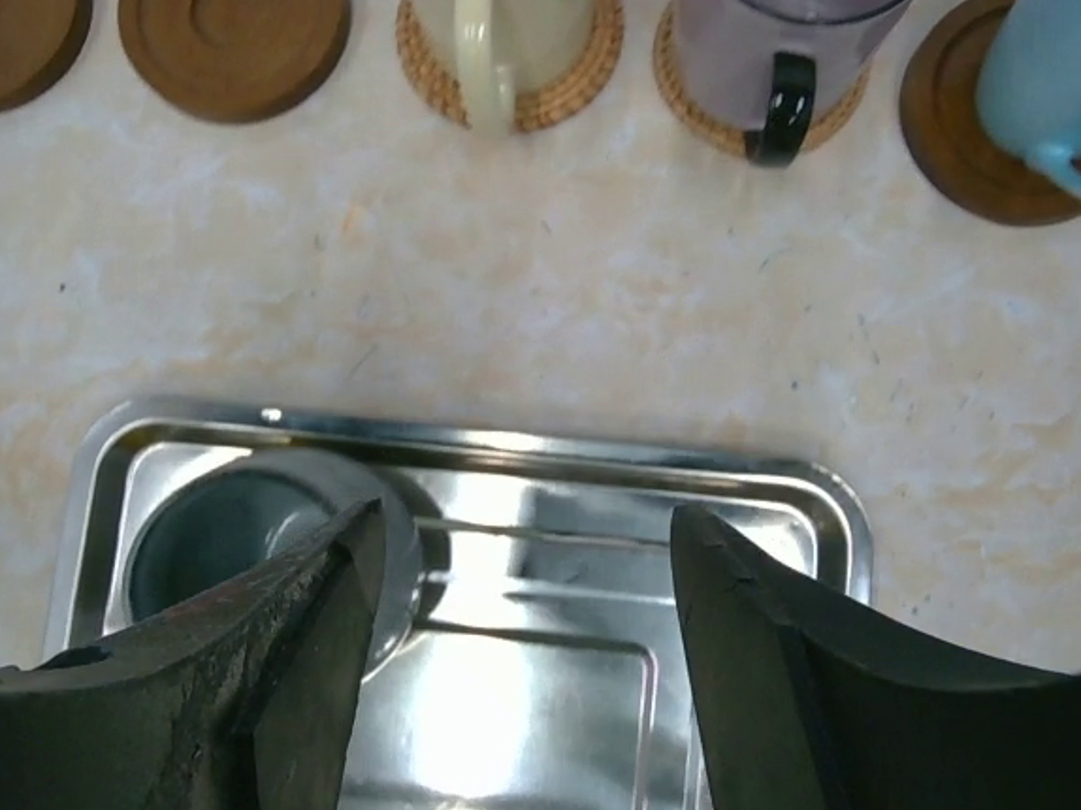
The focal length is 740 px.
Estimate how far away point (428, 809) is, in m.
0.31
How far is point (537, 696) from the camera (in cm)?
31.4
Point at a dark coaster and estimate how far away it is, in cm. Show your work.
Location: (236, 40)
Edges: (123, 43), (345, 43)
Size in the image = 345 - 123 = 222 px
Actual size ≈ 10.6 cm
Depth = focal length × actual size / size in the image = 740 × 10.6 / 222 = 35.3 cm
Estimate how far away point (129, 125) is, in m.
0.35
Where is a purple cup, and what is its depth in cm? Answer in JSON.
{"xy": [776, 38], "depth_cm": 25.2}
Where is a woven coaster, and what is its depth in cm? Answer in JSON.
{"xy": [545, 106], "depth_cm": 34.0}
